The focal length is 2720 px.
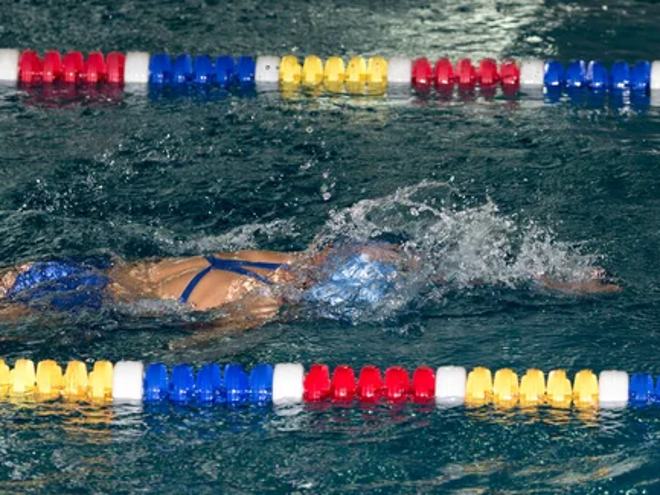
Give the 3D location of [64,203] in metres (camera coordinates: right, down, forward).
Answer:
(-1.09, -0.18, 11.21)

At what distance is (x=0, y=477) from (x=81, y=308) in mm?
1943

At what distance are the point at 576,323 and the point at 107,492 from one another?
246cm

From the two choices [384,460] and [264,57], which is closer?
[384,460]

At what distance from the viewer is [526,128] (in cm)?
1279

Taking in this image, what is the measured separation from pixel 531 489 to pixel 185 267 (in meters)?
2.51

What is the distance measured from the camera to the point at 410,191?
11342 millimetres

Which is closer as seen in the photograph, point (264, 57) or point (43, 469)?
point (43, 469)

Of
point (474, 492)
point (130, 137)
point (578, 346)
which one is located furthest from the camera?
point (130, 137)

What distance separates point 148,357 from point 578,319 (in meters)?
1.50

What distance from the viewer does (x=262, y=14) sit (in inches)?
633

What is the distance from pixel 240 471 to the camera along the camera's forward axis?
759 centimetres

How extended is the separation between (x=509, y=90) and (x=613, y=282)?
14.0 ft

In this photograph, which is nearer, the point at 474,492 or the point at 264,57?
the point at 474,492

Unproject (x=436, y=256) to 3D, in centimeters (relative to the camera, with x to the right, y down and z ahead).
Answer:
(39, 3, 1000)

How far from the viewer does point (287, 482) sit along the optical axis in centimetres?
749

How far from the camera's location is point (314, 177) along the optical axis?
11.7 m

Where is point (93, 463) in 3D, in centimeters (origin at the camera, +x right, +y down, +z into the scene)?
(-67, 61, 766)

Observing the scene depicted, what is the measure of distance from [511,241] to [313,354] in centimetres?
157

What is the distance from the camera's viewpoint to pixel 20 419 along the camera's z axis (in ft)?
27.1

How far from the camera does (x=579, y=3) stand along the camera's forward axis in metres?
16.6

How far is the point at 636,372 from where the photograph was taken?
8735 millimetres

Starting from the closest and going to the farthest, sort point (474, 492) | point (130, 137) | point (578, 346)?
point (474, 492) → point (578, 346) → point (130, 137)
